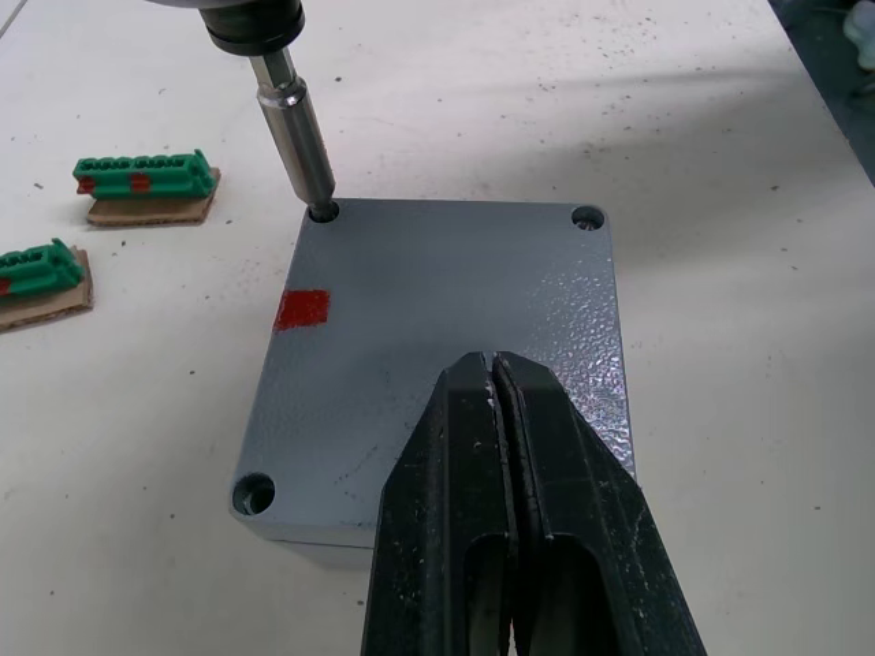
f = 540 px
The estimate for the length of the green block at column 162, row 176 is 5 cm.
